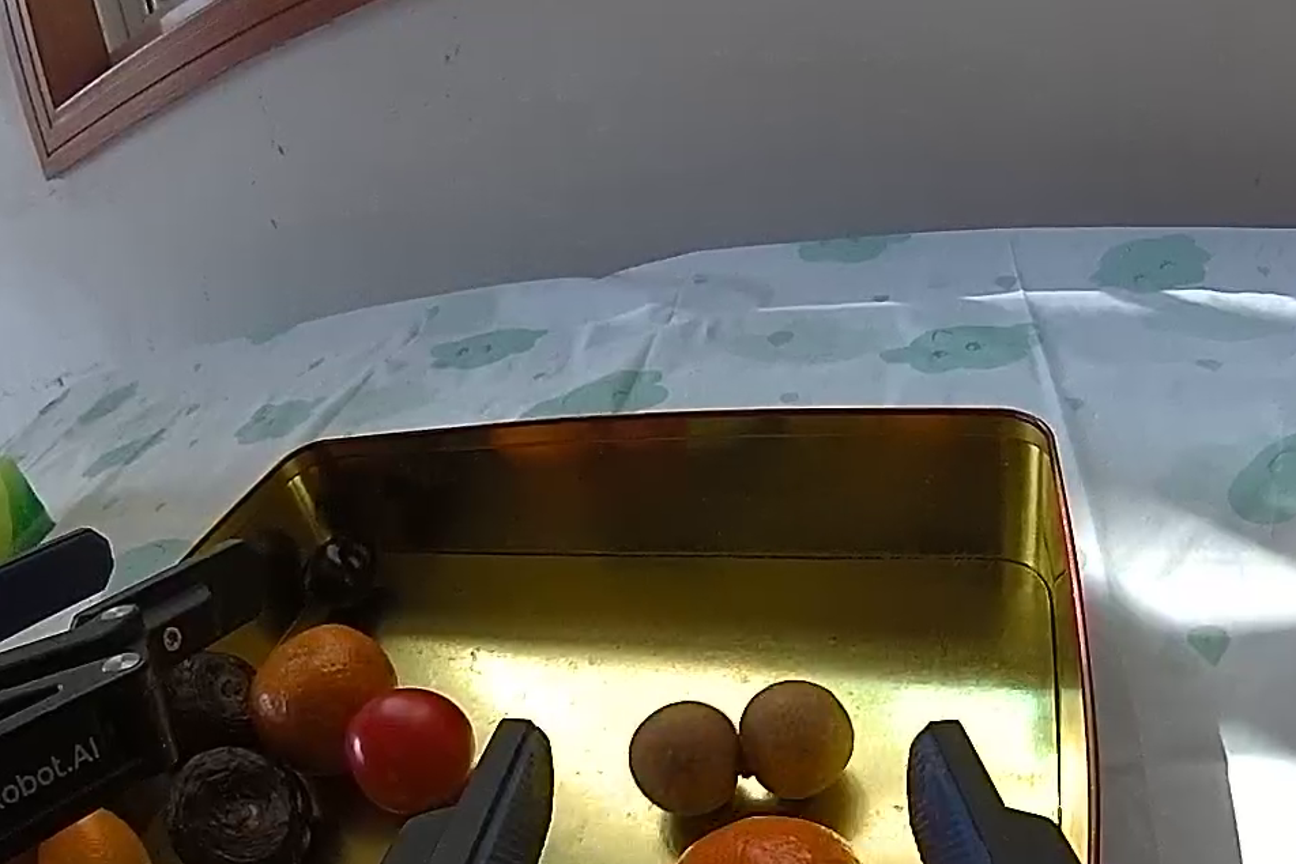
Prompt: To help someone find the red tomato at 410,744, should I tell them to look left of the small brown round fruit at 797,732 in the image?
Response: yes

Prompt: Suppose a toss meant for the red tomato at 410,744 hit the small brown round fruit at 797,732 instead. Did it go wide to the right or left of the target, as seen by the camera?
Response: right

